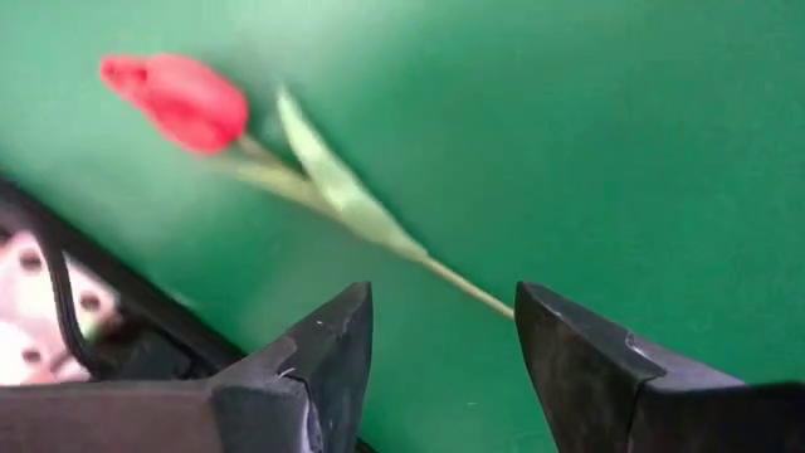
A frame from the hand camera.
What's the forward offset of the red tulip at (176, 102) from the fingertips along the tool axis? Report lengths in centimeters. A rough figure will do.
In the gripper's forward direction, the gap from the tips to the red tulip at (176, 102) measures 6 centimeters.
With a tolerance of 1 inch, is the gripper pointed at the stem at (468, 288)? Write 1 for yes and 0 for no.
0
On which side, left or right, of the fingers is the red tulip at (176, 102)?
In this image, the red tulip at (176, 102) sits on the gripper's left.
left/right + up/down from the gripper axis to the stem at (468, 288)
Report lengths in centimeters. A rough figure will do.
The sideways and vertical offset from the gripper's axis to the stem at (468, 288) is 2 centimeters to the right and 5 centimeters down.
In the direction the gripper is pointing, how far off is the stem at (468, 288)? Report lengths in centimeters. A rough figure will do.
Along the gripper's pointing direction, the stem at (468, 288) lies ahead of the fingertips by 11 centimeters.
